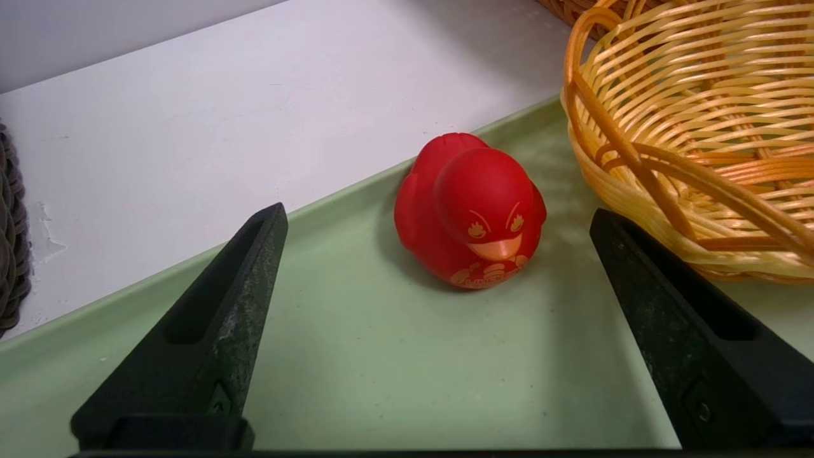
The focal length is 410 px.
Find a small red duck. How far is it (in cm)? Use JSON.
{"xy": [470, 207], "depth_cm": 10.1}
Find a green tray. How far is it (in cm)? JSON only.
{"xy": [408, 363], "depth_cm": 12.0}
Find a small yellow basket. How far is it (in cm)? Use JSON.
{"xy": [688, 93], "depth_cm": 14.3}
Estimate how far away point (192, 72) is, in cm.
20.9
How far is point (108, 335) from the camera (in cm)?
13.0
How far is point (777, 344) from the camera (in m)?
0.073
